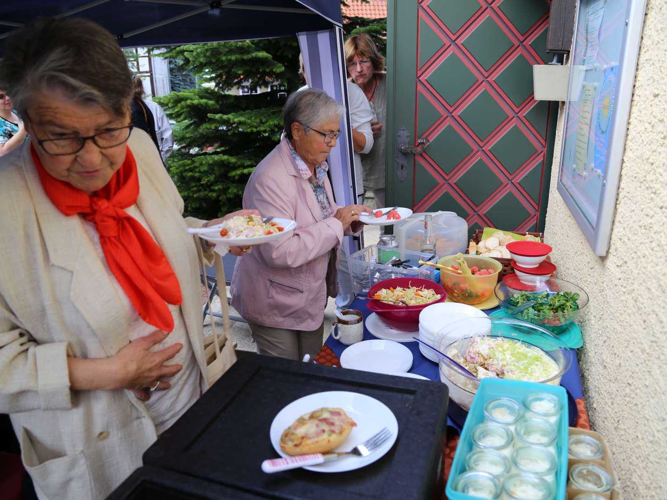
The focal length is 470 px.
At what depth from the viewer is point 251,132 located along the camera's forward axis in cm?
721

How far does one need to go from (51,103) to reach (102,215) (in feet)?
1.03

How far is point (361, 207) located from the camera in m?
2.49

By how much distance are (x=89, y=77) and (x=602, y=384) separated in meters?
1.68

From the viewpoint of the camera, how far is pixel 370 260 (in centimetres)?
265

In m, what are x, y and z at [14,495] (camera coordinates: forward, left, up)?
(1.65, 1.10, -0.85)

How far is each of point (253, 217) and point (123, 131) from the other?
58cm

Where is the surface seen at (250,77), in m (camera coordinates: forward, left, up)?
(6.90, 1.21, 2.52)

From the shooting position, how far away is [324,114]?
224 cm

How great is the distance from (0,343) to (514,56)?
4021mm

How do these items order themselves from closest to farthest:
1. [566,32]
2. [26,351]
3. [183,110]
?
[26,351] < [566,32] < [183,110]

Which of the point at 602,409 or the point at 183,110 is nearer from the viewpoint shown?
the point at 602,409

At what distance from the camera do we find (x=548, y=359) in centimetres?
156

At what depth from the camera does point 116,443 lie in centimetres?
137

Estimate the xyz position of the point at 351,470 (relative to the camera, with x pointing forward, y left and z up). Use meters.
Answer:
(0.81, -0.03, -0.38)

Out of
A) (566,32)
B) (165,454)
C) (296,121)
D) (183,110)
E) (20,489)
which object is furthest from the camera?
(183,110)

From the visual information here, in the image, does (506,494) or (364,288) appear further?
(364,288)

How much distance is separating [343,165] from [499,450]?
2.76m

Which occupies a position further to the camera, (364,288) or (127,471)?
(364,288)

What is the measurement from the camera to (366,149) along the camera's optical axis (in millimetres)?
4126

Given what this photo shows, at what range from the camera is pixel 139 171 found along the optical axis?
153cm

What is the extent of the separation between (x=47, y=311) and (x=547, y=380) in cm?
136

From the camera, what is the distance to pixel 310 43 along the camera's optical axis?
3.39 m
